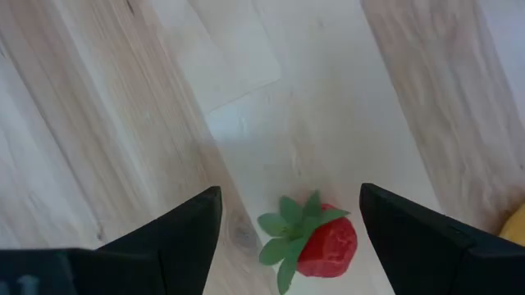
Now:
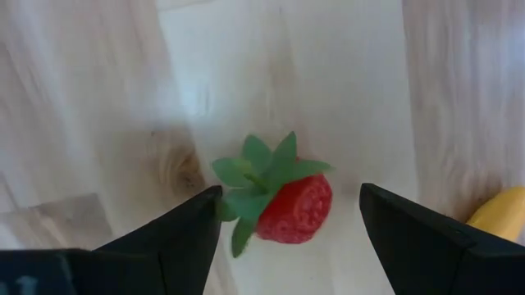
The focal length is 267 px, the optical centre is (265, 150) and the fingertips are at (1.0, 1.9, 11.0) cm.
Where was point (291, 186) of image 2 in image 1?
[321, 229]
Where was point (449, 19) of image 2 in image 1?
[429, 69]
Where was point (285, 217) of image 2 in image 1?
[319, 255]
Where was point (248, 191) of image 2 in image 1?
[285, 239]
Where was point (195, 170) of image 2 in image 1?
[247, 225]
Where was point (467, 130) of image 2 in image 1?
[474, 153]
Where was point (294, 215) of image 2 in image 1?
[326, 252]
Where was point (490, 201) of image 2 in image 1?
[517, 211]
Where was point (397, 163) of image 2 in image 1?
[415, 193]
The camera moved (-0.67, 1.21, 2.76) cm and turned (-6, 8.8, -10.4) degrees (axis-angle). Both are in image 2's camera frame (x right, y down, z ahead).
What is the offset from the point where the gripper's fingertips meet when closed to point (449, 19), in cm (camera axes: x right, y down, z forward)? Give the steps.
In image 1: (429, 69)
Lens distortion: small
Without the rotation = (429, 69) rotated by (6, -8.8, 10.4) degrees = (394, 72)
Shift in x = 394 - 449 = -55 px
Pixels from centre = 394 - 265 = 129 px
Depth = (focal length × move right - pixels from centre × move ahead) / shift = (267 × (-0.67) - 129 × 2.76) / (-55) = (-178.89 - 356.04) / (-55) = -534.93 / (-55) = 9.7 cm
Right of the camera ≈ 6.8 cm
Down from the camera ≈ -4.9 cm
Offset = (right, down, depth) - fingertips = (6.8, -4.9, 9.7) - (1.0, 1.9, 11.0) = (5.8, -6.8, -1.3) cm
Between the fingers? no
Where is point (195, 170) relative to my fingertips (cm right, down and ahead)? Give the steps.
In image 1: (247, 225)
Lens distortion: small
Without the rotation = (247, 225) rotated by (6, -8.8, 10.4) degrees = (195, 189)
Shift in y = 189 - 170 = 19 px
Pixels from centre = 189 - 150 = 39 px
Depth = (focal length × move down - pixels from centre × move ahead) / shift = (267 × 1.21 - 39 × 2.76) / 19 = (323.07 - 107.64) / 19 = 215.43 / 19 = 11.3 cm
Right of the camera = (x - centre x) × depth / focal length = (195 - 265) × 11.3 / 267 = -3.0 cm
Down from the camera = (y - centre y) × depth / focal length = (170 - 150) × 11.3 / 267 = 0.8 cm
Offset = (right, down, depth) - fingertips = (-3.0, 0.8, 11.3) - (1.0, 1.9, 11.0) = (-4.0, -1.1, 0.3) cm
Between the fingers? maybe
